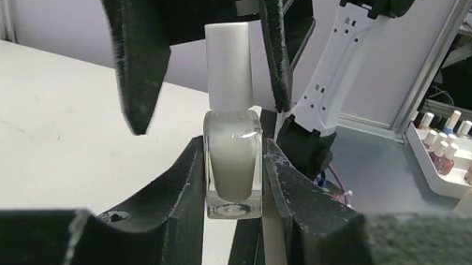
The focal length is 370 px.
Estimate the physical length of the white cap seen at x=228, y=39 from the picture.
About 3 cm
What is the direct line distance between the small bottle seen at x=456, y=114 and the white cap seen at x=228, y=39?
About 88 cm
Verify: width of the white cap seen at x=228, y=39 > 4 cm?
No
